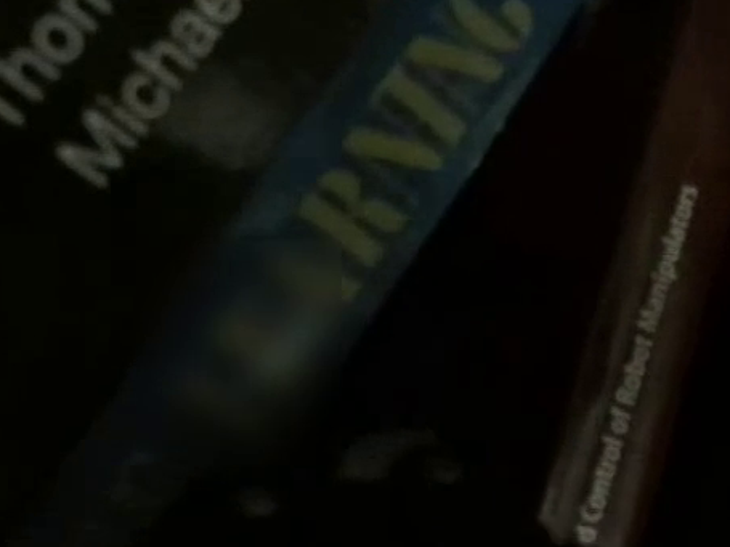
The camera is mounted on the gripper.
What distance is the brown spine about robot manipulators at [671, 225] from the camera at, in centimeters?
Depth: 18.4 cm.
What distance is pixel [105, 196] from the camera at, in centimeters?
Depth: 11.7 cm.
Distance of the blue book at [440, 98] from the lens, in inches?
5.3 in or so.
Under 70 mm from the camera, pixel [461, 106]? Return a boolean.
false
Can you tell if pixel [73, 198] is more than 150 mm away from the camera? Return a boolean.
false
